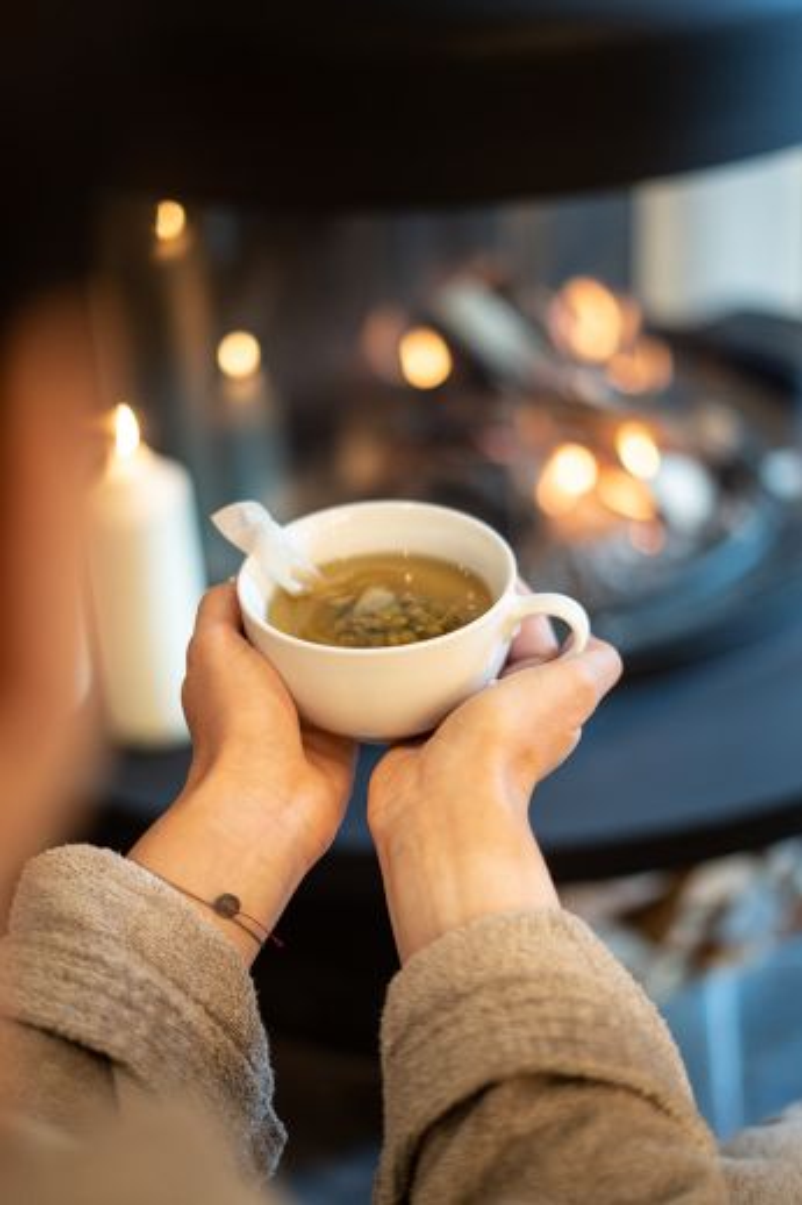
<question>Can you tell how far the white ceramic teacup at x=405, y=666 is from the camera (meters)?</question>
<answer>approx. 0.91 m</answer>
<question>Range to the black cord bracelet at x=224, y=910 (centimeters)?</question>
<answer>approx. 91 cm</answer>
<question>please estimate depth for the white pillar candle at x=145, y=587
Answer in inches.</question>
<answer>approx. 54 in</answer>
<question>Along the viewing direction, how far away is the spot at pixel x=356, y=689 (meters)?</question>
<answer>approx. 0.92 m</answer>
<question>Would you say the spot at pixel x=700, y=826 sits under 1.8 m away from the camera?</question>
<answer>yes</answer>
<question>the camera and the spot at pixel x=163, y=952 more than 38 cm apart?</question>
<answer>yes</answer>
